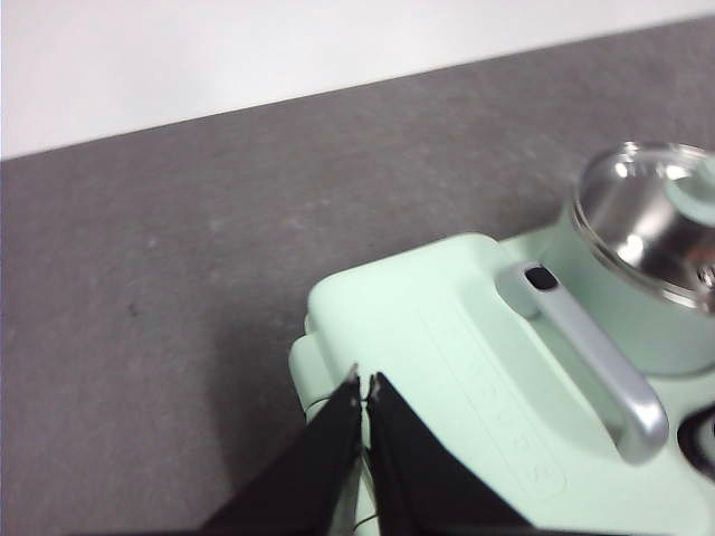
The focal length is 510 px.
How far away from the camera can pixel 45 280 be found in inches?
19.08

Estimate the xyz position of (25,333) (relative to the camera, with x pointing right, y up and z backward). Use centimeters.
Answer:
(-29.9, -5.7, -44.7)

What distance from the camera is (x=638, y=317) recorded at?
0.34 meters

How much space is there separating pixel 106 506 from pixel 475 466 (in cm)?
25.8

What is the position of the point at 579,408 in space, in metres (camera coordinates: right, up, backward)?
(0.132, -0.086, -0.316)

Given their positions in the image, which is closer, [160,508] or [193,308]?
[160,508]

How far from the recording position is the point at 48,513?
1.157 feet

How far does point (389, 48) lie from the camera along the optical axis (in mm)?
698

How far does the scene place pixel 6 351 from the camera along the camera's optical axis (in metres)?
0.43

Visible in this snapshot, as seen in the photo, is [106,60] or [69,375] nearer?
[69,375]

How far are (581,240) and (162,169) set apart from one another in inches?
18.40

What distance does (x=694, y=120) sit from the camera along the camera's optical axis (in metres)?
0.68

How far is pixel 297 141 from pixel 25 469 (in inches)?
17.29

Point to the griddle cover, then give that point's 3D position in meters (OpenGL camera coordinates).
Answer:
(447, 369), at (0.053, -0.066, -0.333)

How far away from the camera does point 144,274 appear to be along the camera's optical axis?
1.617ft

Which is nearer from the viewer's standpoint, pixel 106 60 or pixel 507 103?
pixel 106 60

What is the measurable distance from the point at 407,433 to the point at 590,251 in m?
0.30

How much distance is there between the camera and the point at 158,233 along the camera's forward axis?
0.53 meters
